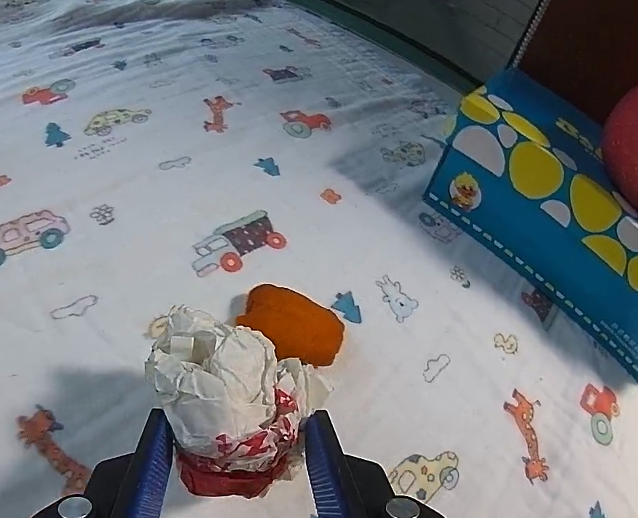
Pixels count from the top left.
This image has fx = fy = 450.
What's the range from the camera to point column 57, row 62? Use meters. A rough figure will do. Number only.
0.32
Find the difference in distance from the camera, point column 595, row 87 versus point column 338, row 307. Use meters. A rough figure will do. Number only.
0.10
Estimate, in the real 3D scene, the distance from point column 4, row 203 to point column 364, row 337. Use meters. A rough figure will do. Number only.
0.21
